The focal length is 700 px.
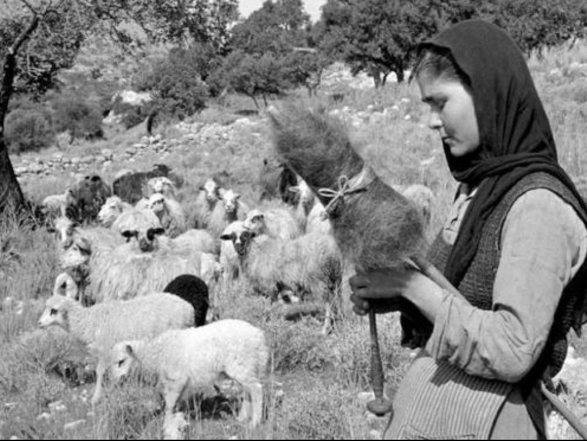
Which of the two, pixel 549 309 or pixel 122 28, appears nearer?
pixel 549 309

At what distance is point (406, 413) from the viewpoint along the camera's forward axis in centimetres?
232

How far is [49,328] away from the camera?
5829 mm

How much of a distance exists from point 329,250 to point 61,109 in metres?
41.2

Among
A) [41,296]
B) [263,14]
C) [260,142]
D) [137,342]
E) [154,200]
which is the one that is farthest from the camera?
[263,14]

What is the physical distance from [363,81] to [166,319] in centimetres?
4518

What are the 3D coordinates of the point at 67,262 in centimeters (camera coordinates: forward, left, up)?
(775, 250, -46)

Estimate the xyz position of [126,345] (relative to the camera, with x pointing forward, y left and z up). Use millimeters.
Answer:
(4630, 1107, -826)

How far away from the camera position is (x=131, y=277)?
7.30 metres

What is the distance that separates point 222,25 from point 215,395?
27.8ft

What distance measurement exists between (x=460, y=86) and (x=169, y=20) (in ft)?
32.9

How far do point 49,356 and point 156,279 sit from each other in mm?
1872

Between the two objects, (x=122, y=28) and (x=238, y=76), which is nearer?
(x=122, y=28)

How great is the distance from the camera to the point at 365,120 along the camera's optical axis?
60.7 feet

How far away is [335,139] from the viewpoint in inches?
92.7

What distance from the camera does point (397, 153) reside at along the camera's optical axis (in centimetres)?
1312

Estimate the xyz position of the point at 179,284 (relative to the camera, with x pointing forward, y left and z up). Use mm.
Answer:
(6290, 1029, -579)

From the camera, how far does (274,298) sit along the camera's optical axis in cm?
759

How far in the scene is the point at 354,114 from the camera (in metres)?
19.3

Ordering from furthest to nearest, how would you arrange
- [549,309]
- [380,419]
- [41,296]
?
[41,296] > [380,419] > [549,309]

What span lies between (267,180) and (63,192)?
220 inches

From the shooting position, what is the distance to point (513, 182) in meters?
2.07

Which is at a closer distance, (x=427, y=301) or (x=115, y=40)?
(x=427, y=301)
